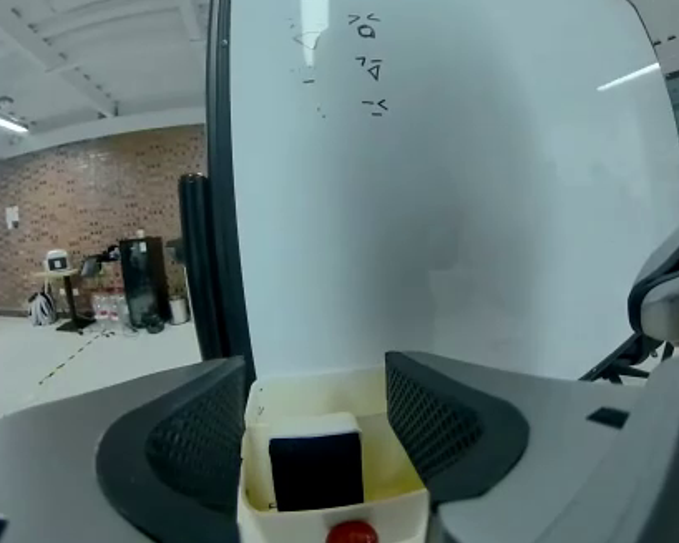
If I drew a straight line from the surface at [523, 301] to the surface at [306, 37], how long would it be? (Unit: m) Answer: about 0.329 meters
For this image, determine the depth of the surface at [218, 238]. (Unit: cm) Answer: about 17.0 centimeters
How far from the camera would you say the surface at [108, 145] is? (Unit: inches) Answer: about 87.6 inches
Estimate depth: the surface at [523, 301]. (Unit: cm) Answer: about 23.9 centimeters
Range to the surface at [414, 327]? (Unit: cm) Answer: about 21.8 centimeters
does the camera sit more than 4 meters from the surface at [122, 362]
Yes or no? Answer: no
